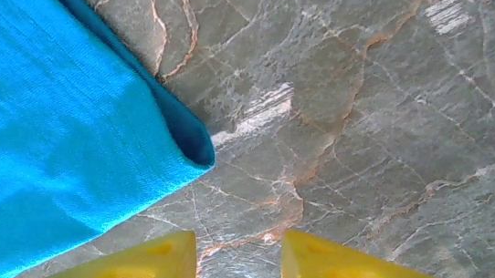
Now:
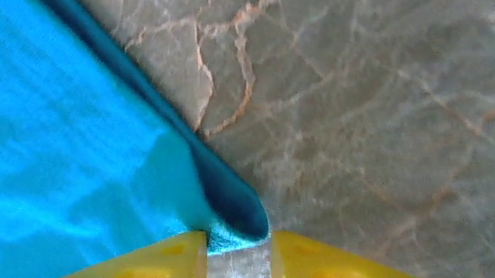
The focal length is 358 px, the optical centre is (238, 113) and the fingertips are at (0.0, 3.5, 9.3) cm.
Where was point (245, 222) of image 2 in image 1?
[197, 153]
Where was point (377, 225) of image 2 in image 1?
[305, 146]
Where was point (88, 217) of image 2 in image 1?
[65, 169]
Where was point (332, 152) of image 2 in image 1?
[263, 84]
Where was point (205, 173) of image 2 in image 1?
[164, 114]
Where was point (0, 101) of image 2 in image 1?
out of view
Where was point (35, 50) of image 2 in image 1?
[19, 12]
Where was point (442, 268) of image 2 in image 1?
[359, 179]
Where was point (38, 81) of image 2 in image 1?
[22, 41]
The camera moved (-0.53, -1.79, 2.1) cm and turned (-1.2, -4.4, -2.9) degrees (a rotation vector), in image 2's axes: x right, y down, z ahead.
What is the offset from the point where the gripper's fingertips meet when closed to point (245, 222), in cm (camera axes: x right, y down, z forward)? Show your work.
Match in image 1: (197, 153)
Lens distortion: small
With the camera's turn undone = (197, 153) rotated by (1.2, 4.4, 2.9) degrees = (223, 144)
Disparity in y = 144 − 222 = -78 px
Pixels from centre = 144 − 113 = 31 px
Depth = (focal length × move down − pixels from centre × move ahead) ÷ disparity = (358 × (-1.79) − 31 × 2.1) ÷ (-78) = (-640.82 − 65.1) ÷ (-78) = -705.92 ÷ (-78) = 9.1 cm
Right of the camera = (x − centre x) × depth ÷ focal length = (245 − 238) × 9.1 ÷ 358 = 0.2 cm
Down from the camera = (y − centre y) × depth ÷ focal length = (222 − 113) × 9.1 ÷ 358 = 2.8 cm
Offset = (right, down, depth) − fingertips = (0.2, 2.8, 9.1) − (0.0, 3.5, 9.3) = (0.2, -0.7, -0.2) cm
Between the fingers? yes
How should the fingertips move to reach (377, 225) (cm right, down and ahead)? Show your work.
Match in image 1: (305, 146)
Lens distortion: small
With the camera's turn undone = (305, 146) rotated by (1.2, 4.4, 2.9) degrees = (332, 143)
Disparity in y = 143 − 225 = -82 px
Pixels from centre = 143 − 113 = 30 px
Depth = (focal length × move down − pixels from centre × move ahead) ÷ disparity = (358 × (-1.79) − 30 × 2.1) ÷ (-82) = (-640.82 − 63) ÷ (-82) = -703.82 ÷ (-82) = 8.6 cm
Right of the camera = (x − centre x) × depth ÷ focal length = (377 − 238) × 8.6 ÷ 358 = 3.3 cm
Down from the camera = (y − centre y) × depth ÷ focal length = (225 − 113) × 8.6 ÷ 358 = 2.7 cm
Offset = (right, down, depth) − fingertips = (3.3, 2.7, 8.6) − (0.0, 3.5, 9.3) = (3.3, -0.8, -0.7) cm
Between the fingers? maybe
